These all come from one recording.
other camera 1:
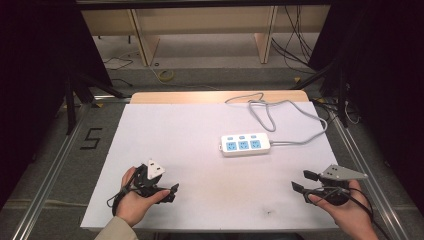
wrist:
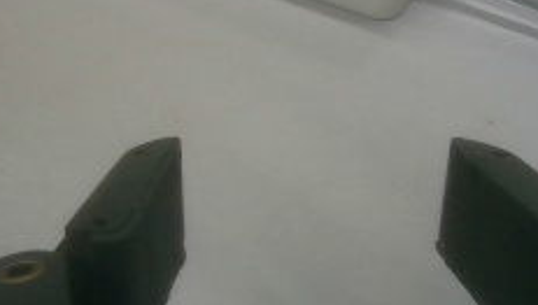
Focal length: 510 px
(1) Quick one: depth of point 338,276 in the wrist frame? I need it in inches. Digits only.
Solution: 6.7
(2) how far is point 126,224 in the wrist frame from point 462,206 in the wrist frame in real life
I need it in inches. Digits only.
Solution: 2.3
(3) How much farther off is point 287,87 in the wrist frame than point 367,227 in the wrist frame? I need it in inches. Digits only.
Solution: 1.7
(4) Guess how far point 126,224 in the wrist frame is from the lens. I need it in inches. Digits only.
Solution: 2.8
